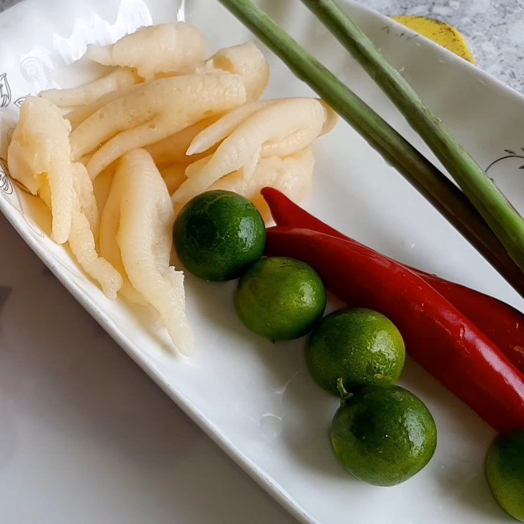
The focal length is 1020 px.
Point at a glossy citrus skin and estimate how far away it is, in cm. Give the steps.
Pixel: (383, 434)
Opposite edges: (331, 429), (435, 439)
Size in pixels = √((435 − 331)² + (439 − 429)²) = 104 px
Actual size ≈ 3.0 cm
Distance = focal length × actual size / size in pixels = 1020 × 3.0 / 104 = 29.4 cm
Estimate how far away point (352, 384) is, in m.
0.305
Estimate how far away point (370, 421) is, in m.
0.289
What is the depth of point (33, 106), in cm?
32.0
